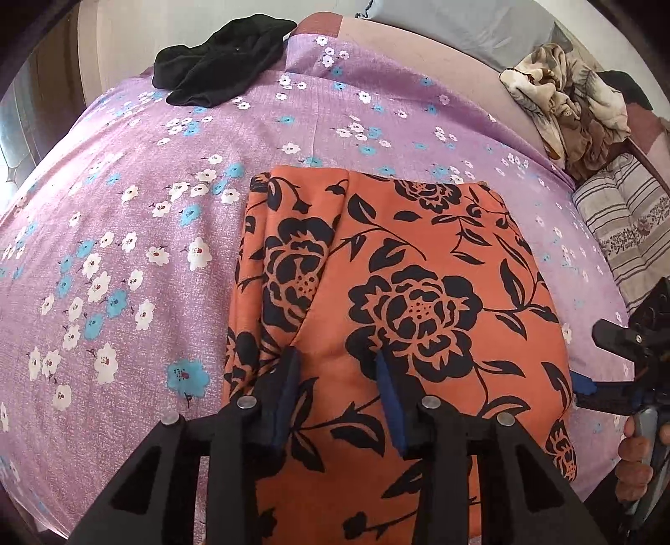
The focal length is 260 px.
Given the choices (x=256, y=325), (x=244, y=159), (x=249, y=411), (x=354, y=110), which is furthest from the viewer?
(x=354, y=110)

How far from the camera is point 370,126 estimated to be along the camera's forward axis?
303mm

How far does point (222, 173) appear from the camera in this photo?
21.5 centimetres

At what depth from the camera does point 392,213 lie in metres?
0.181

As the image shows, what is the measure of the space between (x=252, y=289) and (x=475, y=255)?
15.5 centimetres

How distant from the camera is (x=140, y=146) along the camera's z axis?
0.230 m

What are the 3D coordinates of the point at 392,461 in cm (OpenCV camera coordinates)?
(2.8, 8.2, 10.1)

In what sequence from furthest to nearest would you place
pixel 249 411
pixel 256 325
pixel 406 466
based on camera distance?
pixel 256 325, pixel 406 466, pixel 249 411

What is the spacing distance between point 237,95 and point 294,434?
452 millimetres

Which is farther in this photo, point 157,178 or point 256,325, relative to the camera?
point 157,178

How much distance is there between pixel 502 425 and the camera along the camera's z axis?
0.064 meters

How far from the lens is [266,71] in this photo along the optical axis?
0.338 m

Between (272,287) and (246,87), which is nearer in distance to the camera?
(272,287)

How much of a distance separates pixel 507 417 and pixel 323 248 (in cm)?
13.1

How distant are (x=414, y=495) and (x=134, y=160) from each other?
40.0 cm

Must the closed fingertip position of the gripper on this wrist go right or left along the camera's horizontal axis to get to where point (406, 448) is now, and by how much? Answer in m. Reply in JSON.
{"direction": "right", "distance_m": 0.022}

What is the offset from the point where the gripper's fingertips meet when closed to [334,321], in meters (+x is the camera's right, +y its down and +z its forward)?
(0.000, -0.018, 0.003)

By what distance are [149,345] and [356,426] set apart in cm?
13.3

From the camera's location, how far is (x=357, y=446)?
0.342 ft

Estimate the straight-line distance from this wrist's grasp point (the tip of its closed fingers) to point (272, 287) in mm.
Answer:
49

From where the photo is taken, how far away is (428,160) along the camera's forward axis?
28.4cm

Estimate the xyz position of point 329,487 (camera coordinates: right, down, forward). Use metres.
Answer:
(-0.002, 0.091, 0.093)

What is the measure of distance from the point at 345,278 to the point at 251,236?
0.067 m

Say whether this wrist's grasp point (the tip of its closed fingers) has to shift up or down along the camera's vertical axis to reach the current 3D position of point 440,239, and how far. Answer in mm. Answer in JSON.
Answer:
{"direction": "up", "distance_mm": 71}

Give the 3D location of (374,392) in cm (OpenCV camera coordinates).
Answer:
(2.0, 5.0, 11.8)

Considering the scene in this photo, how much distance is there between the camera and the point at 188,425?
0.068 metres

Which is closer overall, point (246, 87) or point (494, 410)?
point (494, 410)
